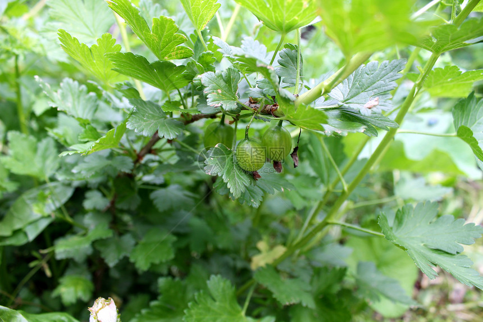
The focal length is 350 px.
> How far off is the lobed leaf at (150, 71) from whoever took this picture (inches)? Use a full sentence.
Seen from the camera, the lobed leaf at (150, 71) lies at a depth of 6.1 inches.
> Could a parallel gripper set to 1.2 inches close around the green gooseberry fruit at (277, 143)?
Yep.
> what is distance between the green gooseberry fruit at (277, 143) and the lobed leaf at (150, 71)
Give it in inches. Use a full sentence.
Measured in 3D, the distance from the green gooseberry fruit at (277, 143) to the lobed leaf at (150, 71) is 2.5 inches.
